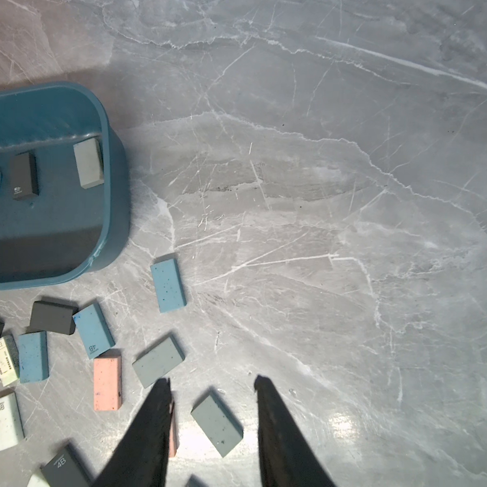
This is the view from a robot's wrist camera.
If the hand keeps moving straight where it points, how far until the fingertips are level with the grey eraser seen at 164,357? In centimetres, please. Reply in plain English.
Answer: 12.0 centimeters.
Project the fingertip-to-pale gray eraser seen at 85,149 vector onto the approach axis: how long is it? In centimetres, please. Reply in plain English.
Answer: 23.2 centimeters ahead.
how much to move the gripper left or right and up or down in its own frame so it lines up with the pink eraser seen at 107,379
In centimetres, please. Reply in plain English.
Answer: The in-plane displacement from the gripper axis to the pink eraser seen at 107,379 amounts to 10.3 centimeters left and 14.1 centimeters down.
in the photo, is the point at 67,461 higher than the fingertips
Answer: No.
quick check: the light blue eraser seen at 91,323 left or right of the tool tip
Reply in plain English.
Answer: For the light blue eraser seen at 91,323, it's left.
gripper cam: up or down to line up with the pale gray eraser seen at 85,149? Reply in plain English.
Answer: Head up to aim at the pale gray eraser seen at 85,149.
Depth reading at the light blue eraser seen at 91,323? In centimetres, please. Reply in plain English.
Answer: 26.8 centimeters, roughly.
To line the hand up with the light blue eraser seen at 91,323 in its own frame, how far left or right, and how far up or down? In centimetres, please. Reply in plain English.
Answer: To line the gripper up with the light blue eraser seen at 91,323 in its own frame, it should move 12.2 centimeters left and 10.2 centimeters down.
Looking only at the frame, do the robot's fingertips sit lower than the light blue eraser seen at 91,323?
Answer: Yes.
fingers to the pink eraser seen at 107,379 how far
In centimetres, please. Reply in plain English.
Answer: roughly 20.8 centimeters
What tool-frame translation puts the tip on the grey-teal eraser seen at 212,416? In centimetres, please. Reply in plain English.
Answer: About 0.2 centimeters left, 15.6 centimeters down and 9.0 centimeters forward.
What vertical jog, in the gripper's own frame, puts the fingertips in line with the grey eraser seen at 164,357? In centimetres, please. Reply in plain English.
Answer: The up/down offset of the grey eraser seen at 164,357 from the tool axis, in the gripper frame, is 12.1 centimeters down.
